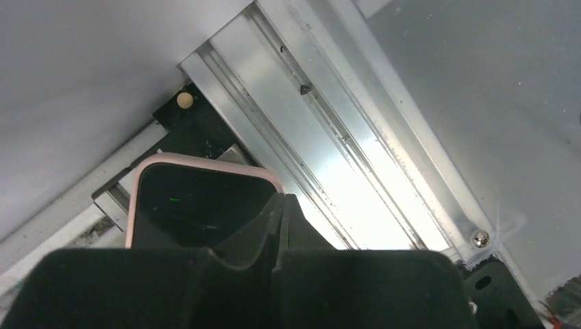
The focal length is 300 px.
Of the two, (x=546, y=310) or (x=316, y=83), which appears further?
(x=546, y=310)

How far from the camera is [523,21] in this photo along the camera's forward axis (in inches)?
6.32

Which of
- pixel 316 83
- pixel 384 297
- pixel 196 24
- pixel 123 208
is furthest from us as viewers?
pixel 123 208

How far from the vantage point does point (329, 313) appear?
0.03 meters

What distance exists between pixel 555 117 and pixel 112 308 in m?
0.23

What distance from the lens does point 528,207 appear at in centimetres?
18.1

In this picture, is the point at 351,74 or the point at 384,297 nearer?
the point at 384,297

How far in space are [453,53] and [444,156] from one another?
0.186ft

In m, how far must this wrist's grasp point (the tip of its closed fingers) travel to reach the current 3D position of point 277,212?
0.03

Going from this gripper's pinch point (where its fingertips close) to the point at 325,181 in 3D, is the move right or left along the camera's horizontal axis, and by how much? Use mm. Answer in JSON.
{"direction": "right", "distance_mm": 22}

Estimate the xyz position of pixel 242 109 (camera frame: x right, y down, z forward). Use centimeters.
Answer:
(-2.7, -2.8, 15.4)

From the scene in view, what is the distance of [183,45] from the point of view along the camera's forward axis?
139 millimetres

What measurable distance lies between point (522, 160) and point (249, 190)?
0.528 ft

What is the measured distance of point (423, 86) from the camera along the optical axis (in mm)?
162

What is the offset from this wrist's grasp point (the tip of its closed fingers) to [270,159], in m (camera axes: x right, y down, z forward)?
(-0.008, -0.021, 0.011)

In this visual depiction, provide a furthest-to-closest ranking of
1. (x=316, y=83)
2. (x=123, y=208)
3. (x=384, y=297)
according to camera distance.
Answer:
(x=123, y=208), (x=316, y=83), (x=384, y=297)

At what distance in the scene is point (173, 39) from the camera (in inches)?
5.14

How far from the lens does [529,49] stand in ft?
0.54

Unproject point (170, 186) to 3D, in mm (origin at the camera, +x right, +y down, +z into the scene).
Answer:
(-63, 12, 150)

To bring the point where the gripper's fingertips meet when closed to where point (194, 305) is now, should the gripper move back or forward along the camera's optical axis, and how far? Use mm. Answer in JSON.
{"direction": "back", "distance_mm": 115}

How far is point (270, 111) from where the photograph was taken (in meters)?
0.16

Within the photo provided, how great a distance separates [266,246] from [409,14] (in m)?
0.14

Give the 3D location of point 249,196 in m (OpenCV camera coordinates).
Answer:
(-0.024, 0.017, 0.154)

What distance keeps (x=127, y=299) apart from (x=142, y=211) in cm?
13.3

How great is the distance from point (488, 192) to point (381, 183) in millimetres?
68

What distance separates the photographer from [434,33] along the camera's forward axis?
0.16 metres
